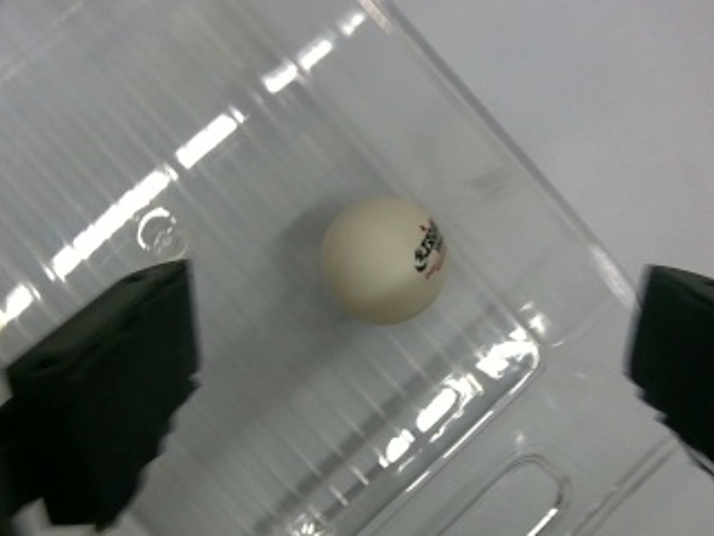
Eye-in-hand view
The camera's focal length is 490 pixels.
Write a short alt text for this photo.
White ball in a clear plastic bin between dark gripper fingers
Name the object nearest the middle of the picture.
A ping pong ball
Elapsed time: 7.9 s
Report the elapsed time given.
The elapsed time is 7.9 s.
Let me know the depth of the tray floor @ <121, 135>. In millimetres, please. Number only.
173
What's the distance to point <491, 65> from the camera position? In millimetres, please. Number only.
185
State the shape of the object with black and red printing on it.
Round, like a sphere
